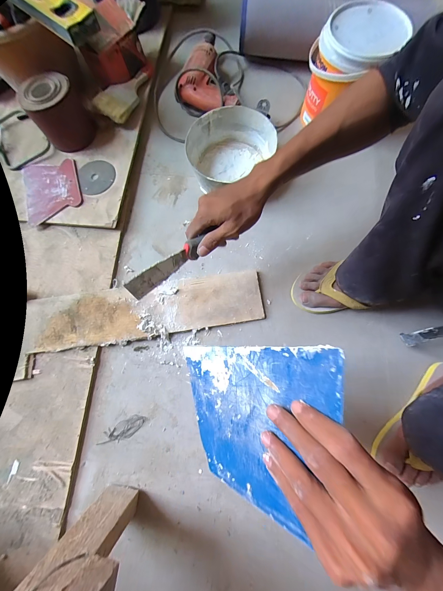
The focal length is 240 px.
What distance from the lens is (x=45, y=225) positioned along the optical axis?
1.729 feet

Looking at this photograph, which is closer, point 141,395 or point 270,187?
point 270,187

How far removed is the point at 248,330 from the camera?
470 mm

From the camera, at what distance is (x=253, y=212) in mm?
305

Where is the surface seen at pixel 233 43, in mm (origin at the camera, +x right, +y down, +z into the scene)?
(35, -718, 682)

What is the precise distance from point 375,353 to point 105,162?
0.71m

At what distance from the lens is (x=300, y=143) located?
29.9 centimetres

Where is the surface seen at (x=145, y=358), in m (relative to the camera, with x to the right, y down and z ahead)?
(-0.147, 0.122, 0.464)

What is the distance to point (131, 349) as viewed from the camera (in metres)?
0.47

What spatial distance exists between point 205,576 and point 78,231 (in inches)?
26.37

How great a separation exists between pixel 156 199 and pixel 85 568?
1.974ft

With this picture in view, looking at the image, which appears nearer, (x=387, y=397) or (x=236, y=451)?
(x=236, y=451)

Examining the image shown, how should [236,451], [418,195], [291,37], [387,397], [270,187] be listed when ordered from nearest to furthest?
1. [418,195]
2. [236,451]
3. [270,187]
4. [387,397]
5. [291,37]

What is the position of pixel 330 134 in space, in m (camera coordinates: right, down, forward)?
(0.134, -0.198, 0.294)

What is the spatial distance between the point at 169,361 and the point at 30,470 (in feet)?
0.96

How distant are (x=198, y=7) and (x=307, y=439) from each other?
1.10 metres

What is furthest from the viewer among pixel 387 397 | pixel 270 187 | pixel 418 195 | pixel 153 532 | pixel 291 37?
pixel 291 37

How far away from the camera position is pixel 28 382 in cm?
44.8

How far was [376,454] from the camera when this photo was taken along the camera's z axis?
0.39 meters

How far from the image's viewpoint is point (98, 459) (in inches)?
16.59

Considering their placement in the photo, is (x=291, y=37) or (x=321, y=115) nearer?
(x=321, y=115)

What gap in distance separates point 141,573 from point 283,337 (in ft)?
1.48

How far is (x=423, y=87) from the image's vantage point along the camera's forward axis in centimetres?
25.2
